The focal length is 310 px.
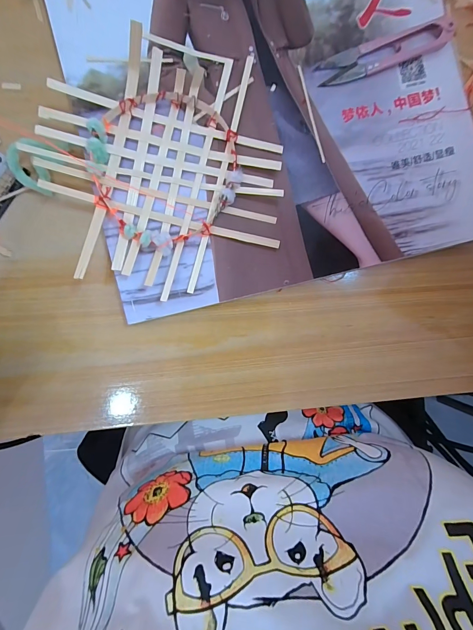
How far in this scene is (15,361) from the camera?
0.762ft

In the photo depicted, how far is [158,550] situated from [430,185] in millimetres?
299

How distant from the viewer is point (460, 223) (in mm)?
235

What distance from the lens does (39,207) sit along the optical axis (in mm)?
229

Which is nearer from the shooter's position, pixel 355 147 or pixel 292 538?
pixel 292 538

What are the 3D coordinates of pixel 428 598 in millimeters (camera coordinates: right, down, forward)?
(86, 127, 141)

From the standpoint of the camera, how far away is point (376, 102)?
237 mm

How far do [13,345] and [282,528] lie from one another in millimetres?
220

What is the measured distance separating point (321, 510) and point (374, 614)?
0.047m

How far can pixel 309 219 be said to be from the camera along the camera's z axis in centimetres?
23.8

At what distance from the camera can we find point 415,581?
145 mm

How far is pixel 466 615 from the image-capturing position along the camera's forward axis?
0.452ft

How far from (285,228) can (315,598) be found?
8.41 inches

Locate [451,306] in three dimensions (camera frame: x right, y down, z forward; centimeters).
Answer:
(17.1, -0.7, 25.0)

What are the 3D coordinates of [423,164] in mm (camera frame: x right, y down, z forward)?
(141, -114, 238)

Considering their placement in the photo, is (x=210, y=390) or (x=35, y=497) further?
(x=35, y=497)

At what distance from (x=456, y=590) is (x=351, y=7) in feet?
1.211

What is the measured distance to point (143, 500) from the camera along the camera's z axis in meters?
0.195

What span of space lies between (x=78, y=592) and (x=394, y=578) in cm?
15.7

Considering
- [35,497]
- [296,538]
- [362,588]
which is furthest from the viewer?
[35,497]

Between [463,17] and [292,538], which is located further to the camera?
[463,17]

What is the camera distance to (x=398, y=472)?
192mm

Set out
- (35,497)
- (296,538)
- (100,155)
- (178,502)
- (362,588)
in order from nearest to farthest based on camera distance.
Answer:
(362,588) < (296,538) < (178,502) < (100,155) < (35,497)
